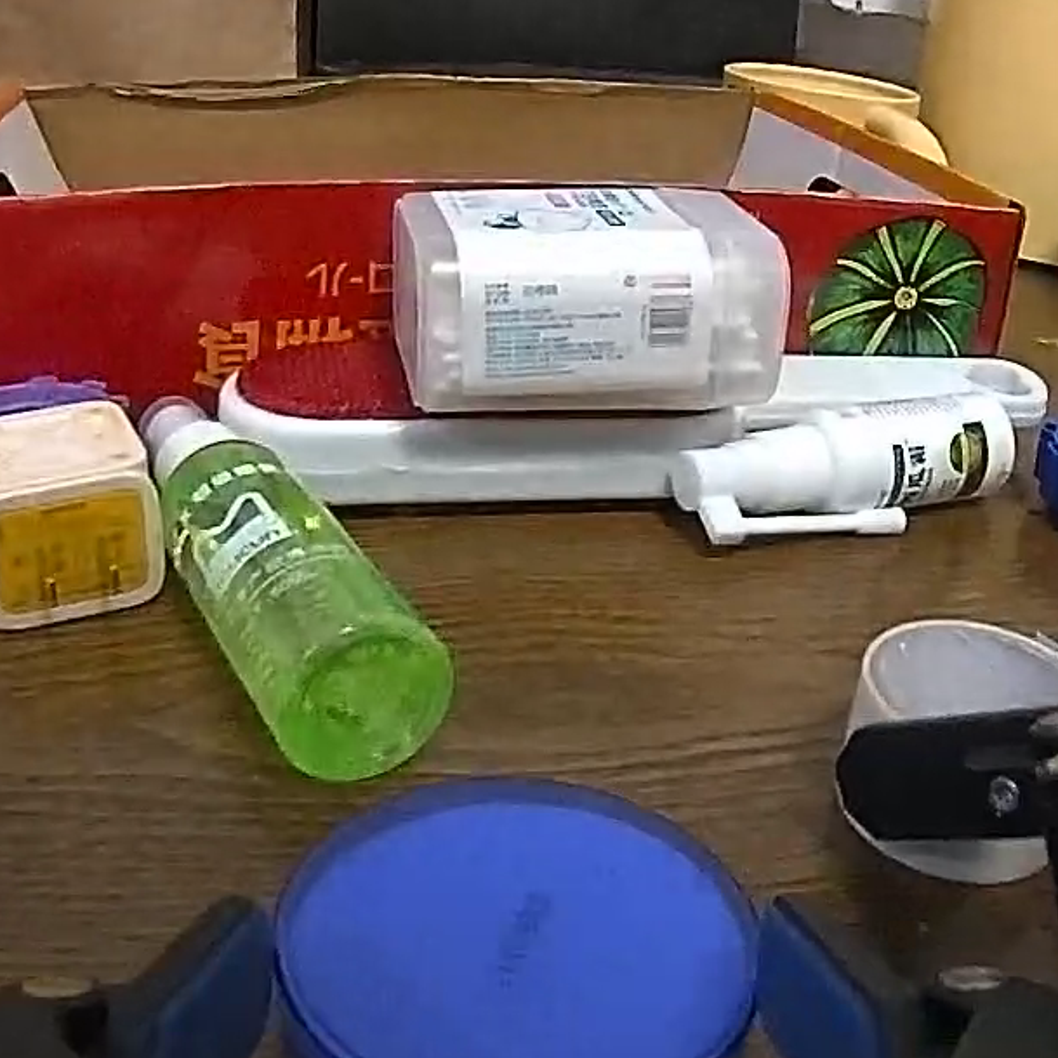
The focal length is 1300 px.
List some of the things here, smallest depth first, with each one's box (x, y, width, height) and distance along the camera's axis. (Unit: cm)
1. green plastic bottle: [144, 400, 311, 382]; 21.0 cm
2. clear plastic container: [394, 186, 396, 227]; 26.9 cm
3. white bottle cap: [141, 398, 100, 83]; 28.2 cm

